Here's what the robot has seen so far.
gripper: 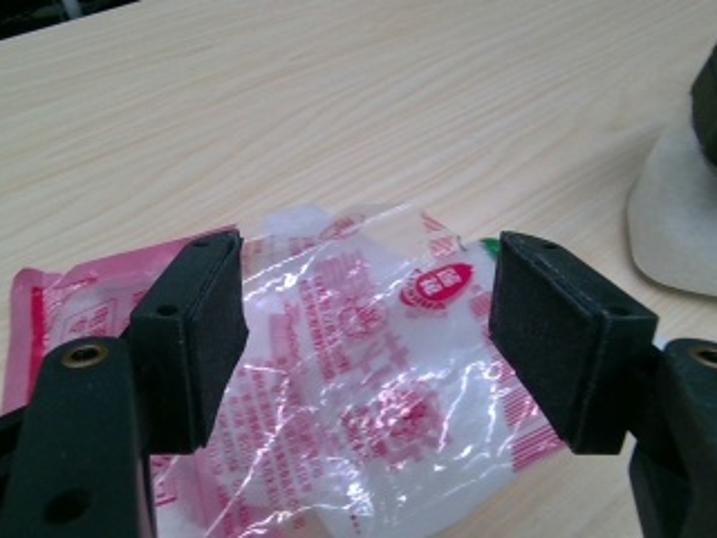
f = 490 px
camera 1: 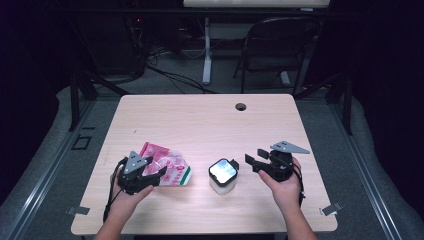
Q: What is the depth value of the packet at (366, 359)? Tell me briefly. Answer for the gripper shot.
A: Maybe 163 millimetres.
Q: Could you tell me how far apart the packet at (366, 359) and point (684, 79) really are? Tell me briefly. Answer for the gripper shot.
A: approx 326 millimetres
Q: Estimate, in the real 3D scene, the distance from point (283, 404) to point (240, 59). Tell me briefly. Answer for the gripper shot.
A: Around 292 millimetres.
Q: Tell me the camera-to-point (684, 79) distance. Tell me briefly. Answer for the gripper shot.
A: Point (684, 79) sits about 342 millimetres away.
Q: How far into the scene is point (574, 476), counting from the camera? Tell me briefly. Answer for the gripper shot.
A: Close to 181 millimetres.
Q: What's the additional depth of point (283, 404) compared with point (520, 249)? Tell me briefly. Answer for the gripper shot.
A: Approximately 68 millimetres.
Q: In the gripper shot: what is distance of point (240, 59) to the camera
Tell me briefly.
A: Looks like 358 millimetres.
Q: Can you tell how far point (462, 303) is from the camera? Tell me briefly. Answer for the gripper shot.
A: Point (462, 303) sits about 177 millimetres away.
